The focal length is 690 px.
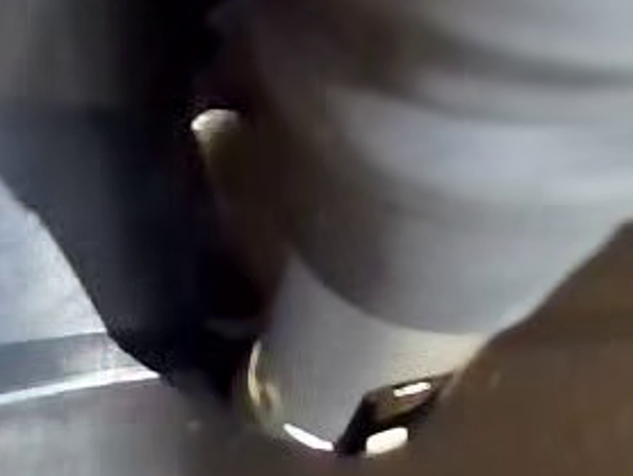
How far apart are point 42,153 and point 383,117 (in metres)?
0.048

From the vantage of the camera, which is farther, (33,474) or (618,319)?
(618,319)

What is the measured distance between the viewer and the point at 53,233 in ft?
0.302

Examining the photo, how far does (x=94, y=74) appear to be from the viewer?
3.72 inches

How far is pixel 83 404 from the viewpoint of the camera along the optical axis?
0.310 feet

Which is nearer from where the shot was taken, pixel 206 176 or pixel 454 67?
pixel 454 67

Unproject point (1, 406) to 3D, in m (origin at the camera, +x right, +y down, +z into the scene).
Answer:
(-0.044, 0.024, 0.089)

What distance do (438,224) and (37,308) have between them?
0.179ft

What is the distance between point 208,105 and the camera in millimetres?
91

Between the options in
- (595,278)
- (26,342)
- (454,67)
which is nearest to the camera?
(454,67)

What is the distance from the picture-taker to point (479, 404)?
0.446 ft

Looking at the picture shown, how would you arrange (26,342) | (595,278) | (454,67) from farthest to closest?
(595,278), (26,342), (454,67)

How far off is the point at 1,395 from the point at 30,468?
0.038 feet

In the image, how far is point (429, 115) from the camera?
74 millimetres

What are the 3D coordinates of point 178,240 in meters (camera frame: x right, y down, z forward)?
(-0.020, 0.000, 0.099)

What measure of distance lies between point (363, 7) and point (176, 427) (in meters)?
0.065

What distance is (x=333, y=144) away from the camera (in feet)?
0.248

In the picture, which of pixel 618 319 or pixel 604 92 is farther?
pixel 618 319

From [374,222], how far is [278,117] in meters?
0.016

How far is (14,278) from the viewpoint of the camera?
0.295 ft

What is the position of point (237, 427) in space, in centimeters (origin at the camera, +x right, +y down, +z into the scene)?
(-1.2, 2.9, 10.6)

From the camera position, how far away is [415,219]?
0.078m
